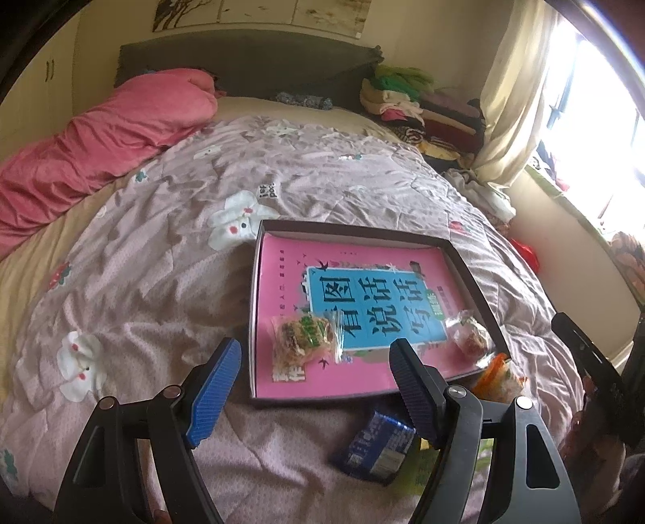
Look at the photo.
> Tell me how far into the scene the spot at pixel (212, 406) sits, measured from the camera.
Its depth is about 7.6 cm.
> How far away from the viewer does the spot at pixel (367, 213) sit?
45.1 cm.
> camera to the spot at pixel (213, 415) distance pls
The depth is 7.5 cm.
> Please identify which of the spot at pixel (531, 283) and the spot at pixel (425, 294) is nearest the camera.
The spot at pixel (425, 294) is nearer.
> Check if the spot at pixel (261, 307) is closer to camera than the spot at pixel (396, 275). Reply YES or NO.
YES.
> What is the distance between the spot at pixel (367, 213) and the spot at pixel (396, 275), measured point to point?
Somewhere around 16.8 cm.
